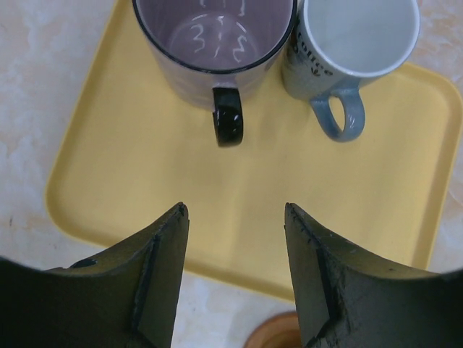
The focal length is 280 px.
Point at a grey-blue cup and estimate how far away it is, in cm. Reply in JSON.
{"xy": [346, 43], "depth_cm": 21.5}
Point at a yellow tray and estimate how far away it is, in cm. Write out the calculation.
Location: (140, 152)
Opposite edges: (74, 113), (442, 204)
Size in pixels = sqrt((442 - 74)^2 + (204 - 113)^2) = 379 px
Actual size ≈ 31.2 cm
Distance = focal length * actual size / size in pixels = 280 * 31.2 / 379 = 23.1 cm
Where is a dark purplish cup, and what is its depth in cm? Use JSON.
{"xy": [215, 47], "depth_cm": 23.0}
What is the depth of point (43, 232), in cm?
21.6
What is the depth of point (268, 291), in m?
0.23
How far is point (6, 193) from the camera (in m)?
0.21
